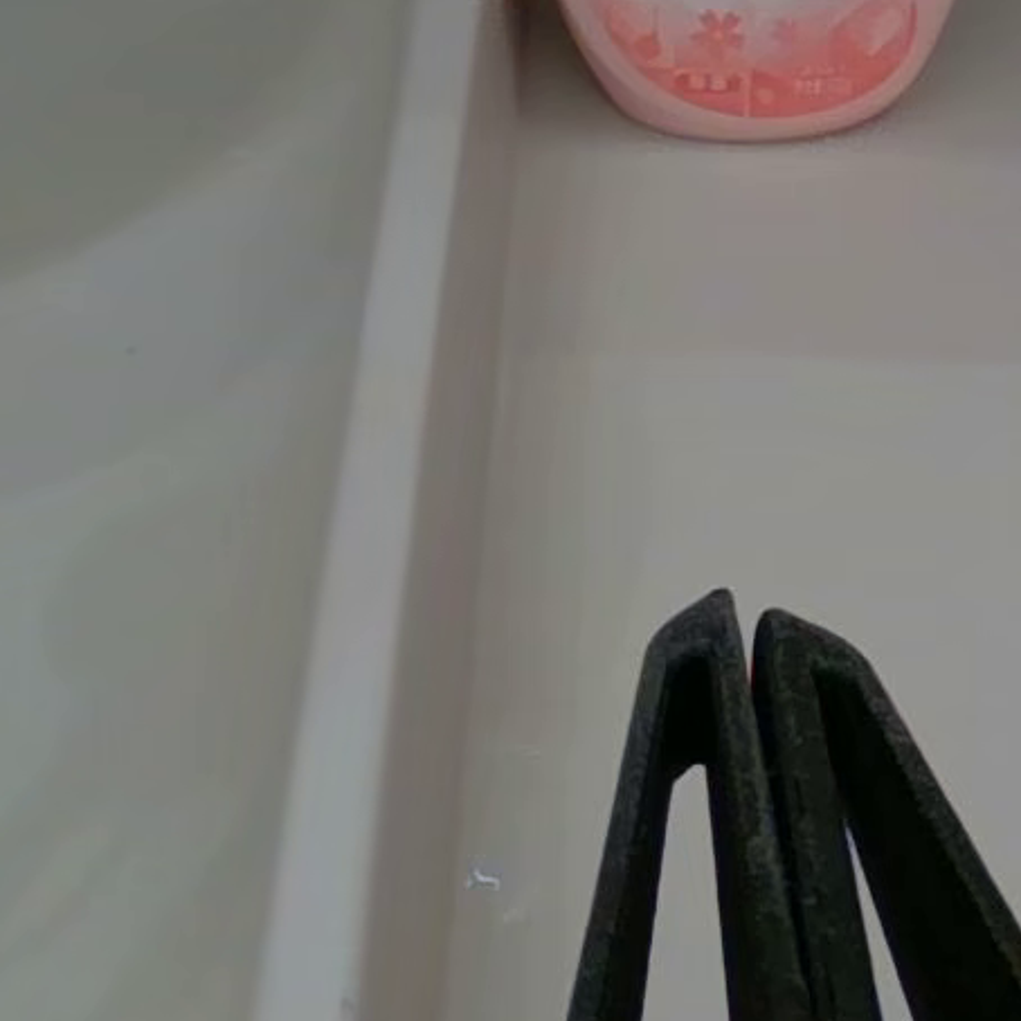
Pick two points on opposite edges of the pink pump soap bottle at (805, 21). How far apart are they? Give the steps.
Actual size: about 9.5 cm
Endpoints: (567, 21), (943, 21)
Apparent size = 943 - 567 = 376 px
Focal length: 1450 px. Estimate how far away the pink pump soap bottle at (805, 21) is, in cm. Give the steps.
Depth = focal length * actual size / apparent size = 1450 * 9.5 / 376 = 36.6 cm
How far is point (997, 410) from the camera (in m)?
0.341
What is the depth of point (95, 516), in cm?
37.1
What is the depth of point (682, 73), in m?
0.369
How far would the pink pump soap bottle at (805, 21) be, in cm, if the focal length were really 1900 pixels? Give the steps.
Depth = focal length * actual size / apparent size = 1900 * 9.5 / 376 = 48.0 cm
